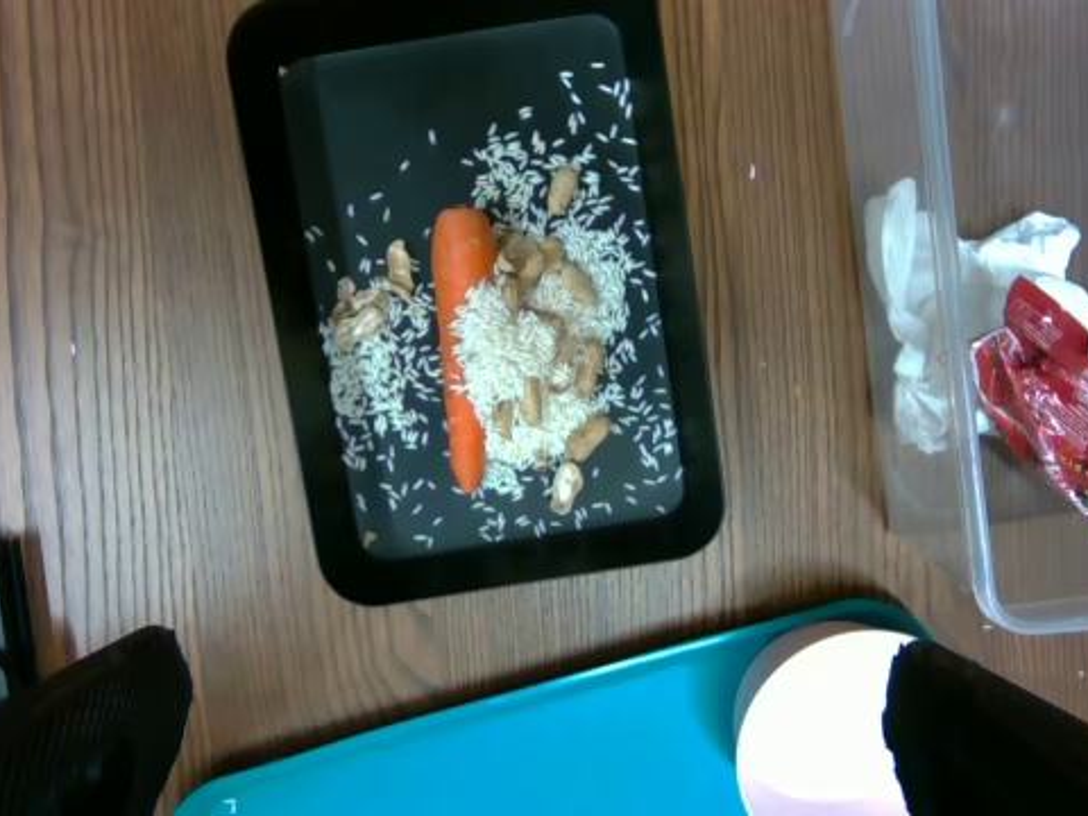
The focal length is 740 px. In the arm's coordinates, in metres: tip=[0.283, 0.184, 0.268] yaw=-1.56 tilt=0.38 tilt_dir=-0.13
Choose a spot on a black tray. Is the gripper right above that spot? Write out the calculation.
Black tray: at (338, 114)
Going straight down, the gripper lands at: (508, 437)
Offset right in the image ≈ -0.083 m
Offset up in the image ≈ 0.154 m
Image right, in the arm's axes = (cos(yaw), sin(yaw)) = (cos(-1.56), sin(-1.56)) = (0.011, -1.000)
Image up, in the arm's axes = (-sin(yaw), cos(yaw)) = (1.000, 0.011)
Move = offset right · image right + offset up · image up = -0.083 · (0.011, -1.000) + 0.154 · (1.000, 0.011) = (0.153, 0.085) m
New position = tip + move = (0.283, 0.184) + (0.153, 0.085) = (0.436, 0.269) m
Length of the move = √(0.153² + 0.085²) = 0.175 m
Lined up (within 0.02 m)? 0.175 ≥ 0.02, so no
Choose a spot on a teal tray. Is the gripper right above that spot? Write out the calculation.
Teal tray: at (606, 740)
Going straight down, the gripper lands at: (508, 437)
Offset right in the image ≈ 0.053 m
Offset up in the image ≈ -0.161 m
Image right, in the arm's axes = (cos(yaw), sin(yaw)) = (cos(-1.56), sin(-1.56)) = (0.011, -1.000)
Image up, in the arm's axes = (-sin(yaw), cos(yaw)) = (1.000, 0.011)
Move = offset right · image right + offset up · image up = 0.053 · (0.011, -1.000) + (-0.161) · (1.000, 0.011) = (-0.160, -0.055) m
New position = tip + move = (0.283, 0.184) + (-0.160, -0.055) = (0.123, 0.129) m
Length of the move = √((-0.160)² + (-0.055)²) = 0.169 m
Lined up (within 0.02 m)? 0.169 ≥ 0.02, so no
